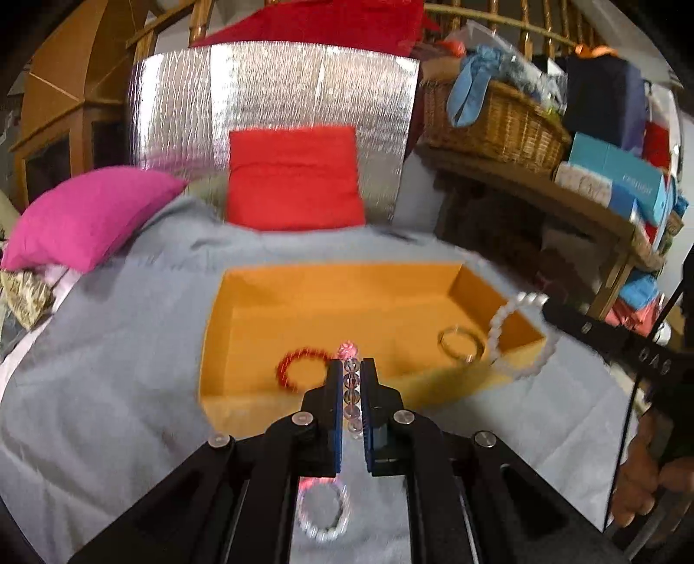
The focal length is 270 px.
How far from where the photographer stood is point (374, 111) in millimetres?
747

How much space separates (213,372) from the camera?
214mm

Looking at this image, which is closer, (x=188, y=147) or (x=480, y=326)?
(x=480, y=326)

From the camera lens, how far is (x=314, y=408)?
0.289ft

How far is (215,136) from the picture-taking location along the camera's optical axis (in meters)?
0.68

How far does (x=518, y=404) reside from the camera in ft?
0.83

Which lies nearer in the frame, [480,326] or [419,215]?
[480,326]

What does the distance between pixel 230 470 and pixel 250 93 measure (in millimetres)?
937

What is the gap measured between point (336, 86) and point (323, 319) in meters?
0.80

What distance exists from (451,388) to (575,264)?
0.72 metres

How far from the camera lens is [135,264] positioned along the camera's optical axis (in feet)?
1.23

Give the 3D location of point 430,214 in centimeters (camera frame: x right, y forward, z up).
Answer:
(35.9, 106.8, 35.9)

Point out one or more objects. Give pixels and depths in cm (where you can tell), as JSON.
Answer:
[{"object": "pink-and-clear beaded bracelet", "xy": [350, 391]}, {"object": "pale beaded bracelet", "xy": [323, 512]}, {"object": "red beaded bracelet", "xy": [304, 367]}, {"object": "open orange cardboard box", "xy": [226, 347], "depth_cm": 28.0}, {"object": "grey blanket", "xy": [109, 347]}]

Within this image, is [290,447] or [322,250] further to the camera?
[322,250]

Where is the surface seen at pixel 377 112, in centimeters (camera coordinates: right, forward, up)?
(10.3, 74.9, 63.7)

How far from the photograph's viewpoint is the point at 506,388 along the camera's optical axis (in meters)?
0.27

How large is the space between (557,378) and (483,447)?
0.36 m

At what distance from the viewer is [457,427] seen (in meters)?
0.23
